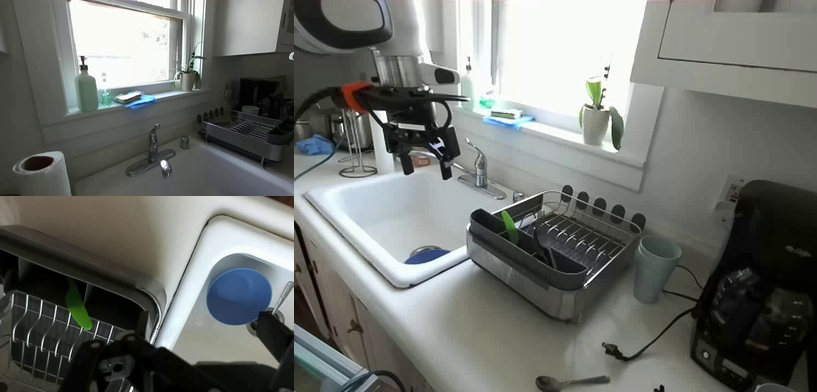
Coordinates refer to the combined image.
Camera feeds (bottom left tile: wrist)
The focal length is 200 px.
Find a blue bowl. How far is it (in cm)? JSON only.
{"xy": [239, 296], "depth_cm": 60.9}
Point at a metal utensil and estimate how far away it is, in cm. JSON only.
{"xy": [284, 296], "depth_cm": 59.1}
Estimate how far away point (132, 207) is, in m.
0.371
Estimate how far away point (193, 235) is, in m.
0.373
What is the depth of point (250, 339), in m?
0.664
